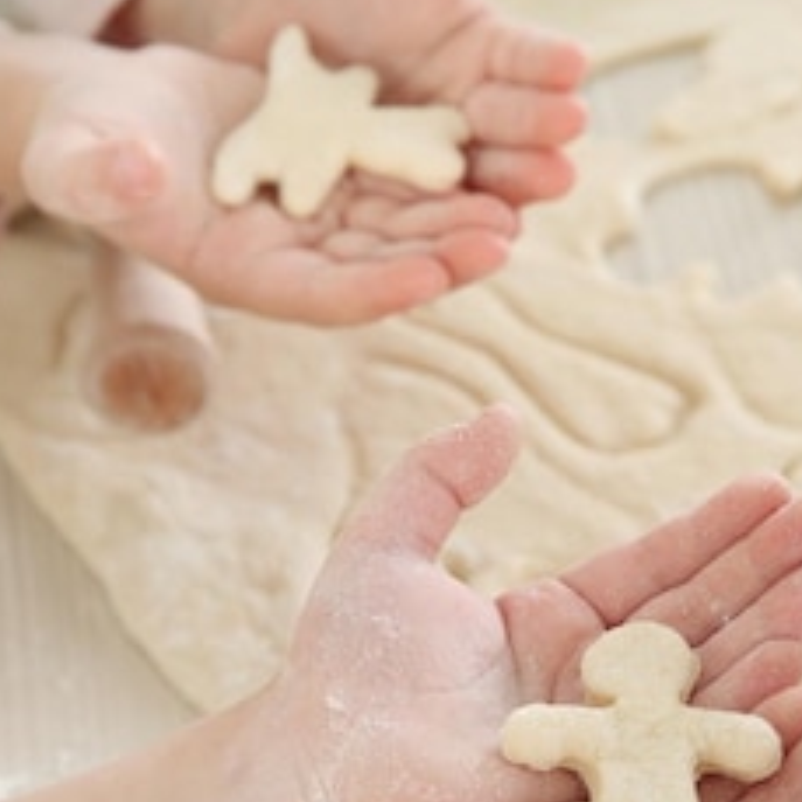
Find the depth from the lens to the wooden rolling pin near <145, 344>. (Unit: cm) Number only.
100.1

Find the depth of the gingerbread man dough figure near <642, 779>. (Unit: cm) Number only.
79.4

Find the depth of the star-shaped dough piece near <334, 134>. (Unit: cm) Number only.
97.0

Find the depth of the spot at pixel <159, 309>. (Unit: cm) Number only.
100.8

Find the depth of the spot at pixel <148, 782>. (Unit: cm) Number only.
83.4

